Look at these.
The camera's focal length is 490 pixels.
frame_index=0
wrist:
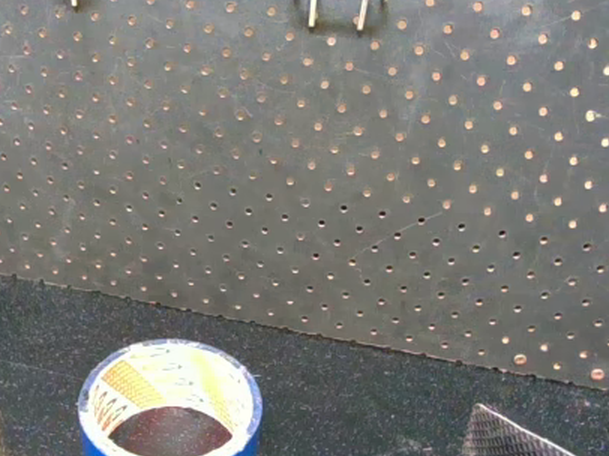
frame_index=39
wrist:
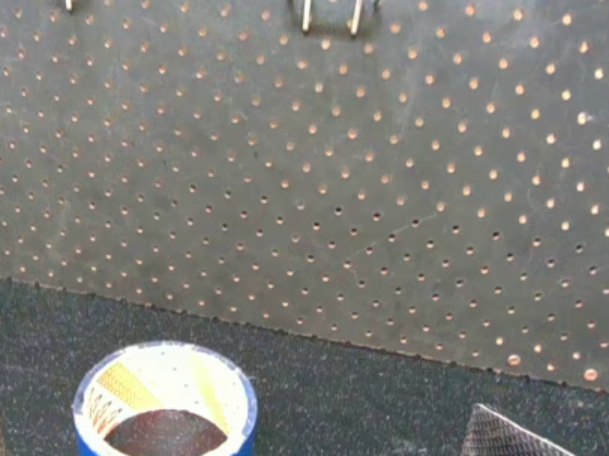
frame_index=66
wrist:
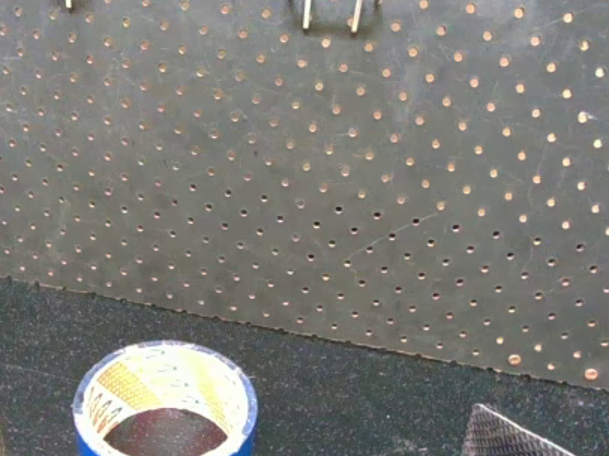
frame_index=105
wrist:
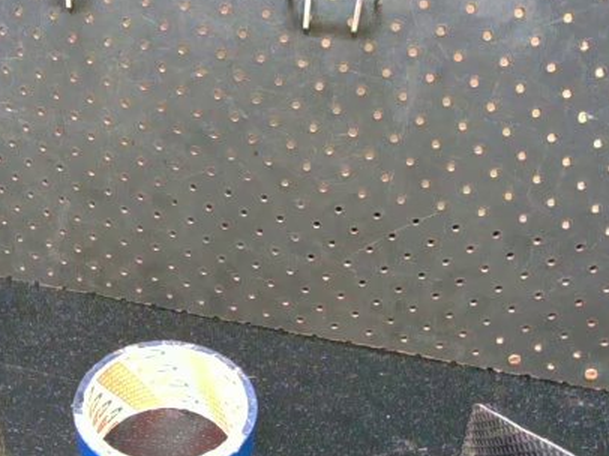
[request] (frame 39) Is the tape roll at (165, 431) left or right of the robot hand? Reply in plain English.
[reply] Left, no doubt.
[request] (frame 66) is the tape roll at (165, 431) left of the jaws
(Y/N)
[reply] Y
